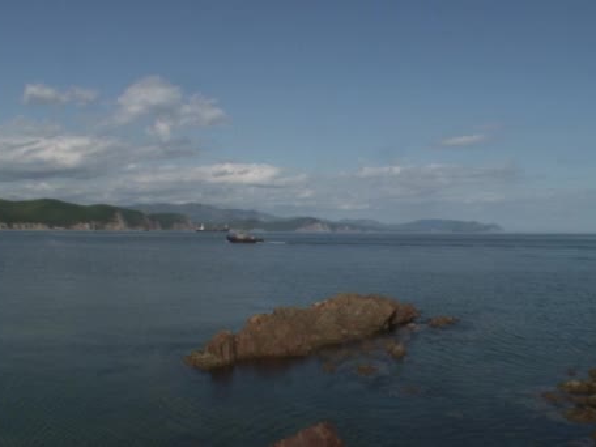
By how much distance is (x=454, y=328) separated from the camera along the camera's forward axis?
146ft

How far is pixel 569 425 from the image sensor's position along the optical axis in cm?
2317

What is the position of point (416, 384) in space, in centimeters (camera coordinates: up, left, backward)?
(-895, -656, -2960)

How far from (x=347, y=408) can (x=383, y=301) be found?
20611mm

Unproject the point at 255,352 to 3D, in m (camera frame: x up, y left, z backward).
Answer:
(-8.44, 2.74, -35.76)

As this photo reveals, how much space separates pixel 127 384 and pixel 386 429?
14.5 metres

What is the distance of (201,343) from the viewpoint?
39192 millimetres

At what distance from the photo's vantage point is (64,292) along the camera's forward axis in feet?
214

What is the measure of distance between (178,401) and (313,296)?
38.8 meters

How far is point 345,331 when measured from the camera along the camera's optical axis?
4209cm

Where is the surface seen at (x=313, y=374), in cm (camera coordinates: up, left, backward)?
(-892, -91, -3198)

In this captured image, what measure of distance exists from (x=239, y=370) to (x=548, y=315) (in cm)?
3201

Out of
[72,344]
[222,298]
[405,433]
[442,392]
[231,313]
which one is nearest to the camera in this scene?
[405,433]

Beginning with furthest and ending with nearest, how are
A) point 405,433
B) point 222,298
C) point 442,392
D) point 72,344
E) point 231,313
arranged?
point 222,298 > point 231,313 > point 72,344 > point 442,392 > point 405,433

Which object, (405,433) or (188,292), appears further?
(188,292)

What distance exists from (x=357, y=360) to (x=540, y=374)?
11163 millimetres

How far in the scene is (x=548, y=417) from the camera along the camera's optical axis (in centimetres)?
2411

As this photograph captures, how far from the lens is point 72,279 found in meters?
79.2

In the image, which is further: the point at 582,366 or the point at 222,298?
the point at 222,298

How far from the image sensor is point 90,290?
66.4m

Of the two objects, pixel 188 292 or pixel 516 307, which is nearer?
pixel 516 307

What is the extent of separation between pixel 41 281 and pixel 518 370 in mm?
64623

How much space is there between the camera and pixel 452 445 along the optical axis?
21.8 meters
